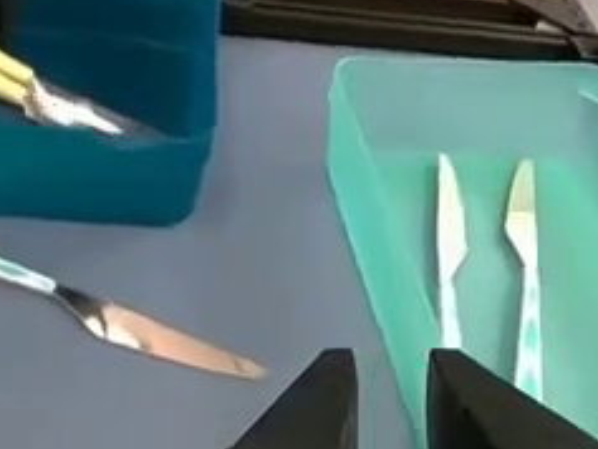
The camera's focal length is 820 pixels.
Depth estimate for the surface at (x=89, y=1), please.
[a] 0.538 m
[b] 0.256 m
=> a
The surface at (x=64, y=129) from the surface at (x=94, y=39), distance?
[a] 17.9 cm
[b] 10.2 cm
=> a
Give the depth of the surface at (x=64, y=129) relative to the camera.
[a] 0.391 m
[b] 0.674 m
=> a
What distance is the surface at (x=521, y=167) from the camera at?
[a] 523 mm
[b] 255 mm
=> a
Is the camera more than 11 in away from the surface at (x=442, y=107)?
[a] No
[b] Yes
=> b
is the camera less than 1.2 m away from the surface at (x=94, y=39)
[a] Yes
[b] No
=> a
